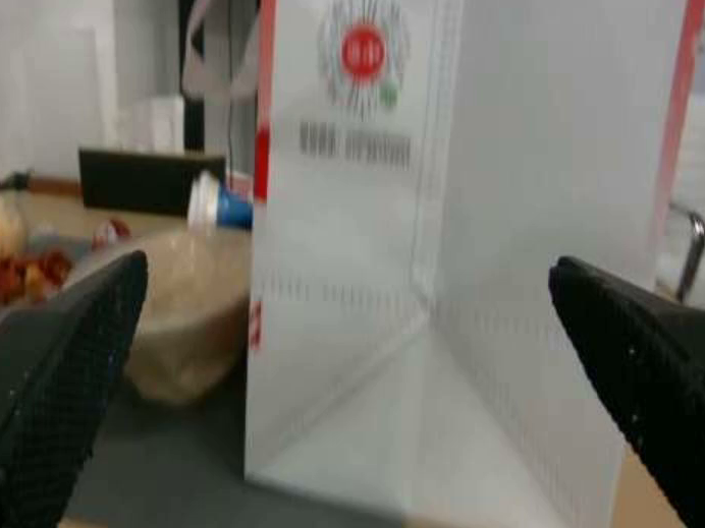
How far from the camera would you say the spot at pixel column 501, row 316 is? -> 25.3 cm
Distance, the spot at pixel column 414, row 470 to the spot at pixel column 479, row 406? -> 4.4 cm
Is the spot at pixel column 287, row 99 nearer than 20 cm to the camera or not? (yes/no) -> no
